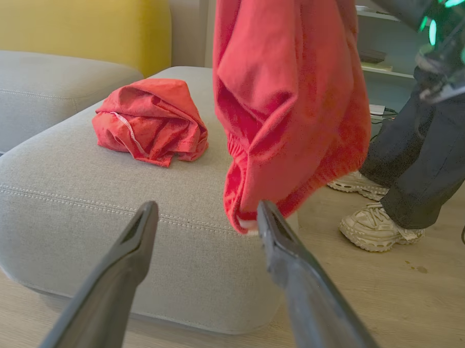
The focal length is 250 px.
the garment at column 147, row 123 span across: 17.3 cm
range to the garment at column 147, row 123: 39.6 cm
